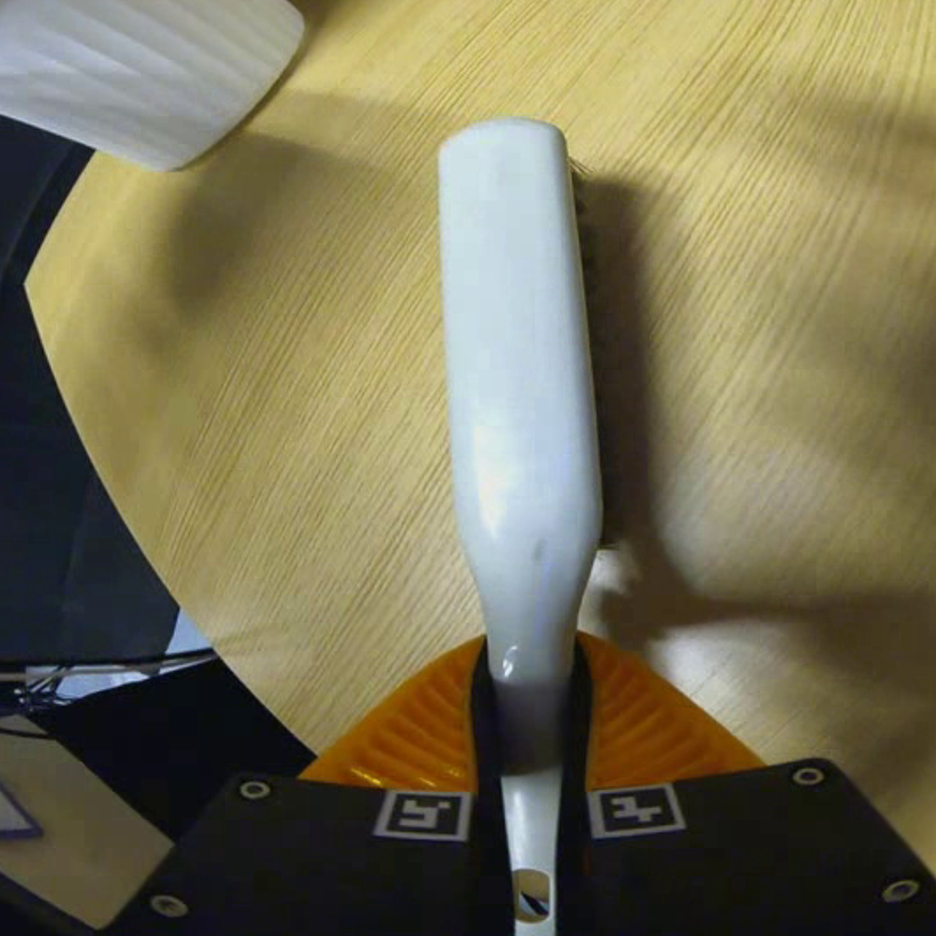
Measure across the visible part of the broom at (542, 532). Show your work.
Actual span ≈ 2.8 cm
Endpoints: (459, 538), (598, 529)
Apparent span = √((598 − 459)² + (538 − 529)²) = 139 px
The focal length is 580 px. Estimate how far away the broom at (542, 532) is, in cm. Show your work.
Depth = focal length × actual span / apparent span = 580 × 2.8 / 139 = 11.7 cm
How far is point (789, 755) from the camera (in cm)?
13.0
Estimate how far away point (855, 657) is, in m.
0.125
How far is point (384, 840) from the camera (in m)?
0.061
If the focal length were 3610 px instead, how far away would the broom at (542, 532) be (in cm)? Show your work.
Depth = focal length × actual span / apparent span = 3610 × 2.8 / 139 = 72.7 cm
